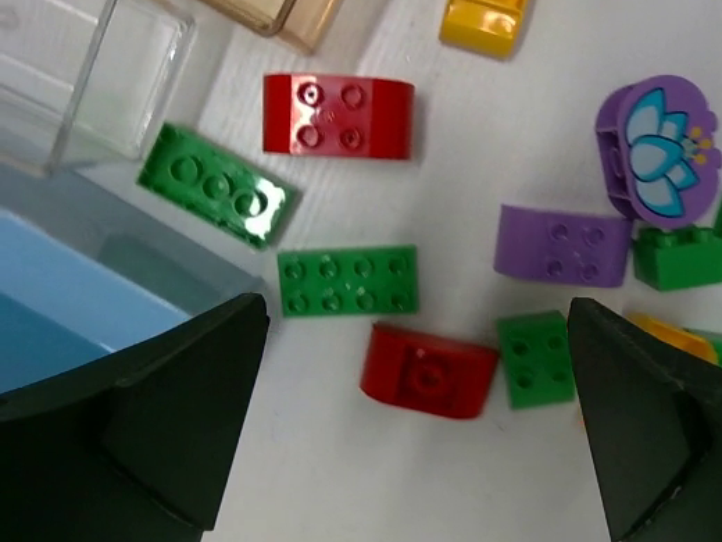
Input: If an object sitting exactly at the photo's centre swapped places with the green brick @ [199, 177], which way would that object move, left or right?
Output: Left
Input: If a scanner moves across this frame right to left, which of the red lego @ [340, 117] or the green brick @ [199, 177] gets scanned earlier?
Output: The red lego
